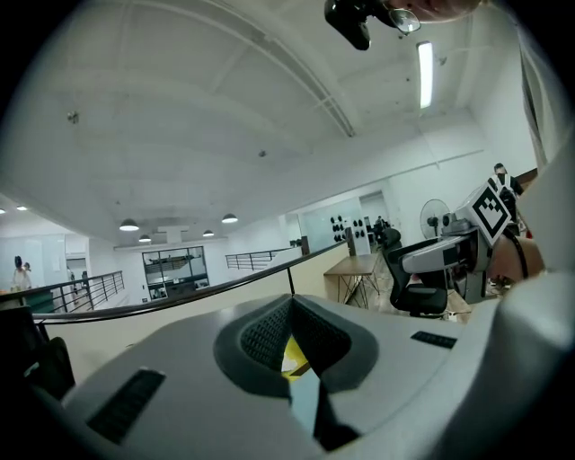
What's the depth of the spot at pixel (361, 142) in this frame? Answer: about 268.0 cm
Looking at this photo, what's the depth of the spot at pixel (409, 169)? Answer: about 214.5 cm
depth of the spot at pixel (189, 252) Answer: about 601.3 cm
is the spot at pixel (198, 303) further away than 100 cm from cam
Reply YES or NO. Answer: NO
